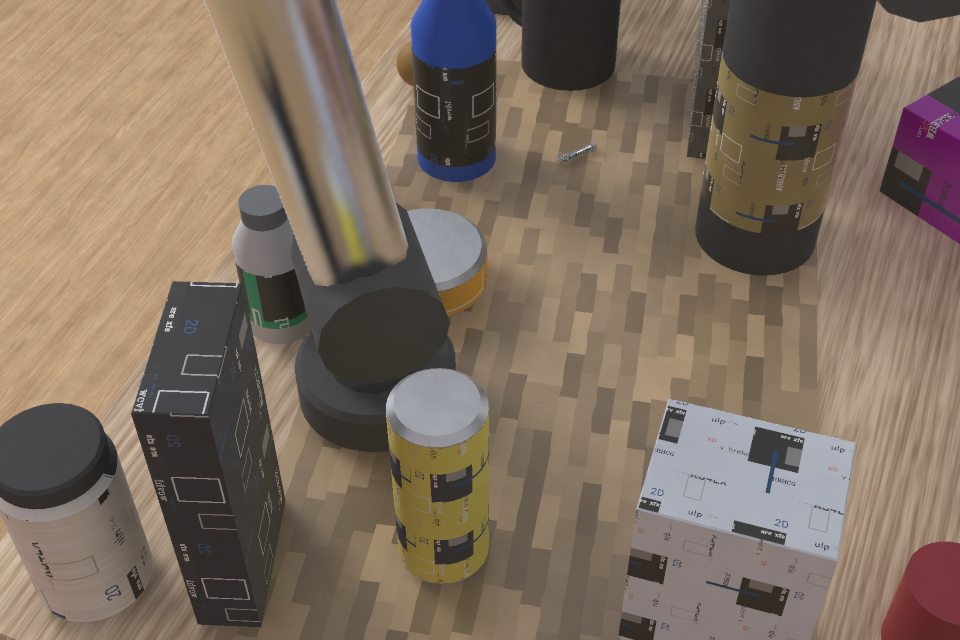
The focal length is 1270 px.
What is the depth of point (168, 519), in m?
0.641
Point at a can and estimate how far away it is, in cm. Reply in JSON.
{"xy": [440, 473], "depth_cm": 65.3}
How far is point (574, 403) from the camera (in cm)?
82.6
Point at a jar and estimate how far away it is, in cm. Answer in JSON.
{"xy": [71, 512], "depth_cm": 64.5}
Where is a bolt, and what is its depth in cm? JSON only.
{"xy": [577, 152], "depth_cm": 99.7}
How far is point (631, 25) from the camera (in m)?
1.132
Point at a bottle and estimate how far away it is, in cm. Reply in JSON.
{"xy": [268, 267], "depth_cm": 81.5}
